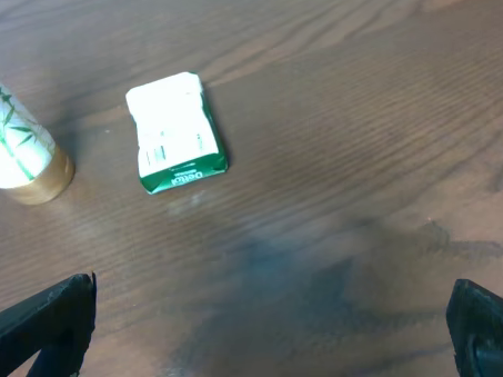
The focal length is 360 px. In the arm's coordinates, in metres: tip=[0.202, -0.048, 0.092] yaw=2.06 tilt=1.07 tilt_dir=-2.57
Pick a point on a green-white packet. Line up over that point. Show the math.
Green-white packet: at (180, 155)
Where the gripper would land: (300, 369)
Offset right in the image ≈ -0.071 m
Offset up in the image ≈ 0.120 m
Image right, in the arm's axes = (cos(yaw), sin(yaw)) = (cos(2.06), sin(2.06)) = (-0.470, 0.883)
Image up, in the arm's axes = (-sin(yaw), cos(yaw)) = (-0.883, -0.470)
Move = offset right · image right + offset up · image up = -0.071 · (-0.470, 0.883) + 0.120 · (-0.883, -0.470) = (-0.073, -0.119) m
Target = tip + move = (0.202, -0.048) + (-0.073, -0.119) = (0.129, -0.167) m
Length of the move = √((-0.073)² + (-0.119)²) = 0.140 m
Lined up already (within 0.02 m)? 0.140 ≥ 0.02, so no
